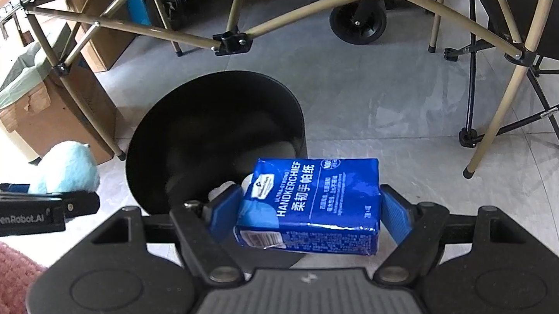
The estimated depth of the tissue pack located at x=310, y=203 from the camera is 12.4 cm.
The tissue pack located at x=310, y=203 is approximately 6.3 cm in width.
